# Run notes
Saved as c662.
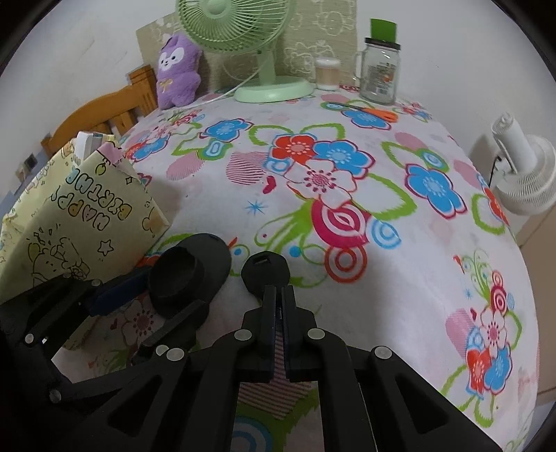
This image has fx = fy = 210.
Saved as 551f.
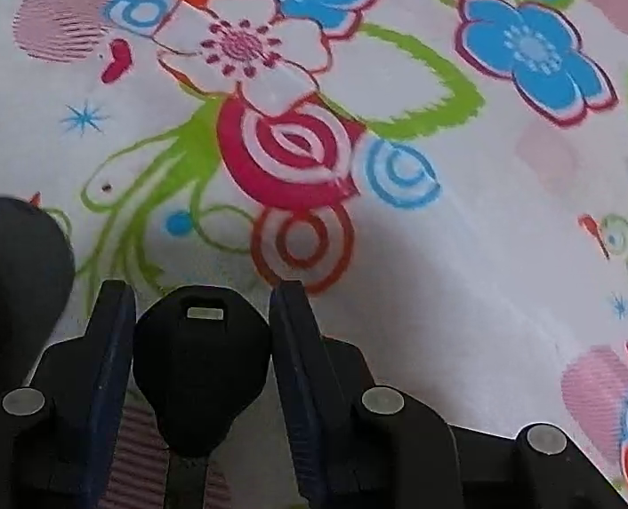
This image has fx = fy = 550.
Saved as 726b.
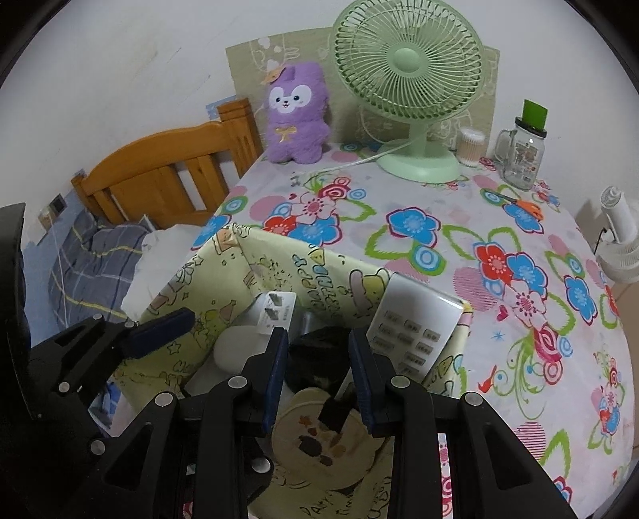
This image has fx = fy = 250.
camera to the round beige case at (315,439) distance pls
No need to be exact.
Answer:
137 mm.
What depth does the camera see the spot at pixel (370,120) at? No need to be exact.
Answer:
458 mm.
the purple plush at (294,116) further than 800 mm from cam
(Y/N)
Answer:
N.
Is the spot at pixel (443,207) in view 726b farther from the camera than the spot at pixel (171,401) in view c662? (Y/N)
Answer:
Y.
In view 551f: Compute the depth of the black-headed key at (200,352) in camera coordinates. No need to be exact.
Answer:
113 mm.
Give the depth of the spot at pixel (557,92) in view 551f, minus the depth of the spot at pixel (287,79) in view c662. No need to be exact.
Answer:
-173 mm.
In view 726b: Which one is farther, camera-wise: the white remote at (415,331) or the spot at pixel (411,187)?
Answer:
The spot at pixel (411,187).
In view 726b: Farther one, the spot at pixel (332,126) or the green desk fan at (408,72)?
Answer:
The spot at pixel (332,126).
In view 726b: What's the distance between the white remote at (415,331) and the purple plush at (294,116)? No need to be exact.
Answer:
429 mm.
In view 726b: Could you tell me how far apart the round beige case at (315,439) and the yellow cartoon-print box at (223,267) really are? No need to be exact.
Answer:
153 mm.
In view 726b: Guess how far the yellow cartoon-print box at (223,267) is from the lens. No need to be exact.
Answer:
198 mm.
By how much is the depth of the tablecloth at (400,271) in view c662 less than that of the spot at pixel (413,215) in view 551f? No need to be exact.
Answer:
36 mm.
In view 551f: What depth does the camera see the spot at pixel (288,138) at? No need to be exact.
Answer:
175 mm.
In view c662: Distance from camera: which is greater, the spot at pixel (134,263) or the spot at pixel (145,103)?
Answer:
The spot at pixel (145,103).
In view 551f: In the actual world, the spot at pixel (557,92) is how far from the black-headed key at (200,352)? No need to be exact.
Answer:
178 mm.
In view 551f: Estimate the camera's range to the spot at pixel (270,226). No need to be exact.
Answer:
158 mm.
